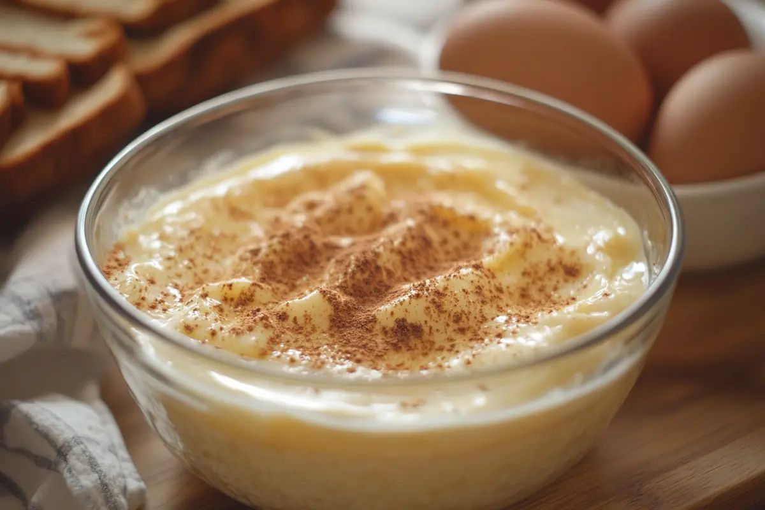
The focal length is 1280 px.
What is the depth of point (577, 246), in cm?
30.8
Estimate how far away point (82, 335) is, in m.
0.315
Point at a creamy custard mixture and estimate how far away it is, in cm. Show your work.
Location: (382, 257)
Endpoints: (106, 261), (642, 253)
Apparent span = √((642 - 106)² + (261 - 253)²) = 536 px
Real span ≈ 12.7 cm
Depth = focal length × real span / apparent span = 1280 × 12.7 / 536 = 30.3 cm
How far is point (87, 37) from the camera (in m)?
0.408
